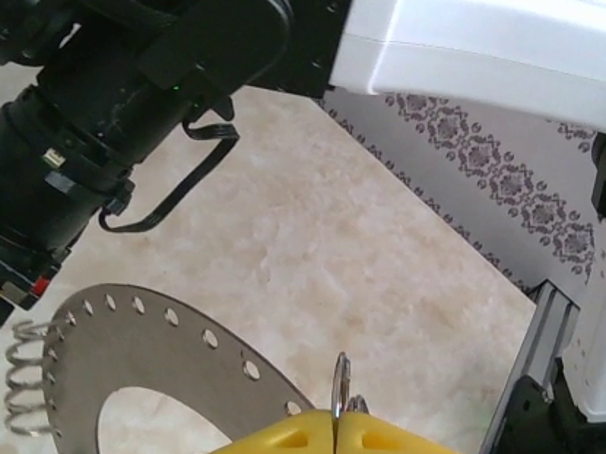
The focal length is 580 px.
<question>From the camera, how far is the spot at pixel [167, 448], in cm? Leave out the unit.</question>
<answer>41.0</answer>
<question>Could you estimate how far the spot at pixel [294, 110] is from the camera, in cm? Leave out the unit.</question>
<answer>77.9</answer>
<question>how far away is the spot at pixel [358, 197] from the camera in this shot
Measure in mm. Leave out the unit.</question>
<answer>722</answer>
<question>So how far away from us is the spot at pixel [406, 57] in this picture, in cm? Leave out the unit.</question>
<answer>21.9</answer>
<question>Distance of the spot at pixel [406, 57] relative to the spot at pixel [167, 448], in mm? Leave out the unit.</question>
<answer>323</answer>
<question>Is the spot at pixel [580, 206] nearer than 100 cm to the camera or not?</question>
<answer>Yep.</answer>
